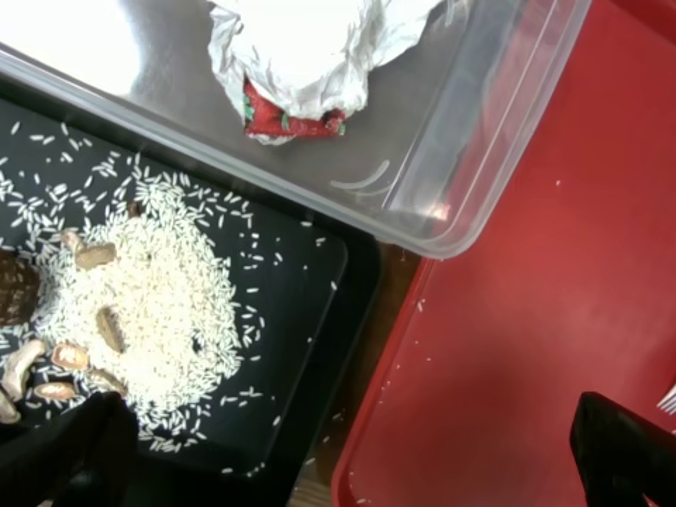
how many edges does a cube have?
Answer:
twelve edges
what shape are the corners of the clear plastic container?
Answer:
rounded
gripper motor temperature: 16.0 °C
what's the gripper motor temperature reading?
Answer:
the gripper motor is at 16.0 °c.
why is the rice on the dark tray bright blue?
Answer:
the rice isn't blue, it's white.
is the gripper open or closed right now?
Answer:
it's open
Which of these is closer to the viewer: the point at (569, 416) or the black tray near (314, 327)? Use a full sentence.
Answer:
Looking at the point at (569, 416) and the black tray near (314, 327), the camera sits closer to the black tray near (314, 327).
